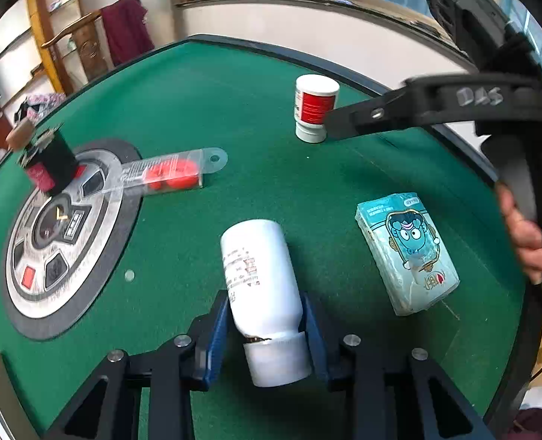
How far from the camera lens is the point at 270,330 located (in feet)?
0.29

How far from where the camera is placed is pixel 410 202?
5.48 inches

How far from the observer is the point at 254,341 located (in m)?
0.09

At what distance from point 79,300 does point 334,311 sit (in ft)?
0.57

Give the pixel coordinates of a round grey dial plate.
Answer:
(62,239)

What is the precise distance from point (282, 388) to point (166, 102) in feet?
1.03

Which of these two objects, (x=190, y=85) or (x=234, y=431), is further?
(x=190, y=85)

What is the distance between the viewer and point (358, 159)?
188mm

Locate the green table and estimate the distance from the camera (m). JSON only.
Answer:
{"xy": [201, 97], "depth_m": 0.246}

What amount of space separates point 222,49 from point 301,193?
16.09 inches

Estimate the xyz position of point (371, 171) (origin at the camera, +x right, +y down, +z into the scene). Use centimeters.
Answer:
(8.6, -4.3, 18.1)

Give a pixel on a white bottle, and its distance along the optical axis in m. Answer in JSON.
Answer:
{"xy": [257, 268], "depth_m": 0.101}

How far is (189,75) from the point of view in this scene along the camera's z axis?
0.956ft

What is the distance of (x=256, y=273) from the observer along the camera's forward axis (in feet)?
0.33

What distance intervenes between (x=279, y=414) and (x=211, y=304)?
74mm

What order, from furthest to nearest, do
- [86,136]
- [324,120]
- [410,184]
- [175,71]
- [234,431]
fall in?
[175,71] > [86,136] > [410,184] > [324,120] > [234,431]

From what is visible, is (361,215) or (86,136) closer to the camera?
(361,215)

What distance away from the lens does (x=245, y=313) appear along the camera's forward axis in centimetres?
9.2

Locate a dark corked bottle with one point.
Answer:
(45, 160)

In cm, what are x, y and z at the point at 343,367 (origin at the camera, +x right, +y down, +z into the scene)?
(2.5, 4.9, 6.3)

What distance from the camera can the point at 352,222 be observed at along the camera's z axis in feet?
0.50
